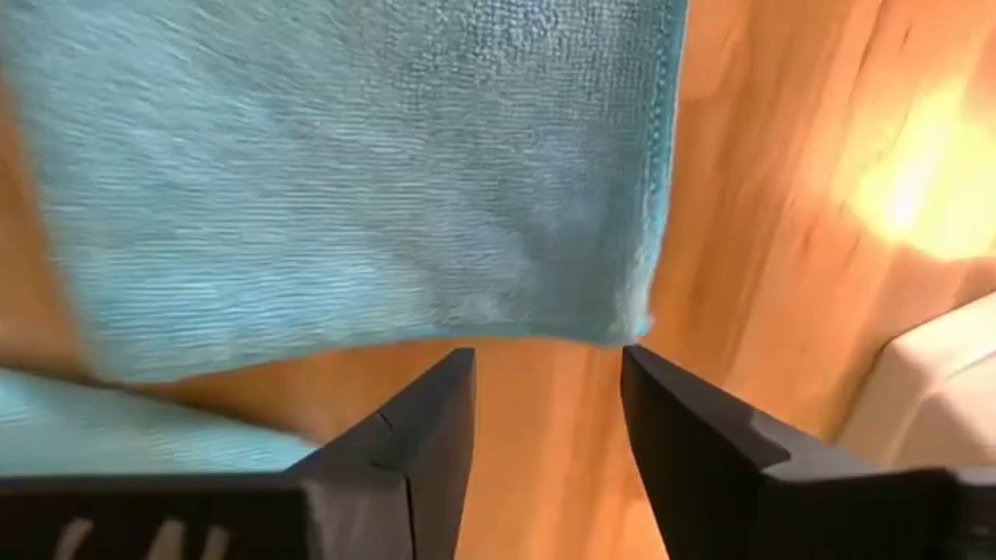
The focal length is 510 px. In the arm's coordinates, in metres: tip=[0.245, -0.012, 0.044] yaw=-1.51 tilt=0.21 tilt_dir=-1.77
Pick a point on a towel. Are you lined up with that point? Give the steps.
Towel: pixel (344, 173)
Going straight down, the gripper lands at: (508, 280)
Error right in the image ≈ -0.043 m
Error up in the image ≈ 0.034 m
Image right, in the arm's axes = (cos(yaw), sin(yaw)) = (cos(-1.51), sin(-1.51)) = (0.061, -0.998)
Image up, in the arm's axes = (-sin(yaw), cos(yaw)) = (0.998, 0.061)
Move = error right × image right + error up × image up = -0.043 × (0.061, -0.998) + 0.034 × (0.998, 0.061) = (0.031, 0.045) m
Goal = tip + move = (0.245, -0.012) + (0.031, 0.045) = (0.276, 0.033) m
Length of the move = √(0.031² + 0.045²) = 0.055 m
Lined up (within 0.02 m)? 0.055 ≥ 0.02, so no
